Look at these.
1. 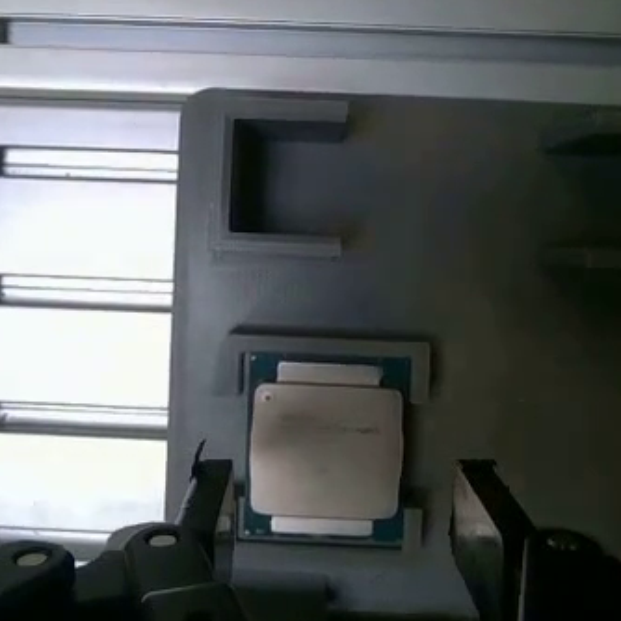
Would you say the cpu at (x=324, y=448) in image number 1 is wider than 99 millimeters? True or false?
false
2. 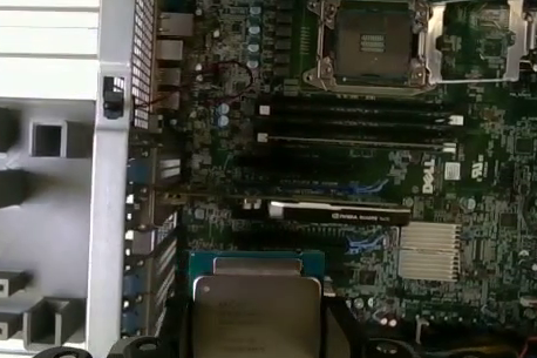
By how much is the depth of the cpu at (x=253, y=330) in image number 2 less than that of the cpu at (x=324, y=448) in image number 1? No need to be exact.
49 millimeters
